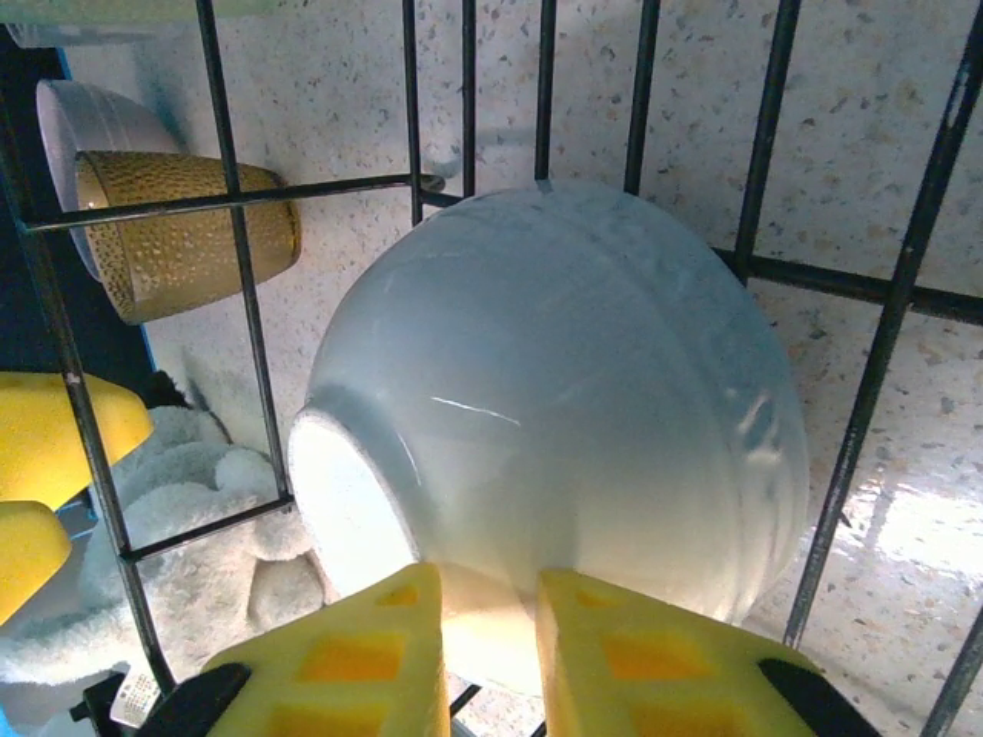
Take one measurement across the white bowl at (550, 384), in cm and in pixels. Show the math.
Physical size ≈ 9.9 cm
Opposite edges: (304, 518), (779, 346)
Apparent size = √((779 - 304)² + (518 - 346)²) = 505 px
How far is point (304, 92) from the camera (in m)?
0.25
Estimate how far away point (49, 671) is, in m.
0.32
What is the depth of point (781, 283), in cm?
12.6
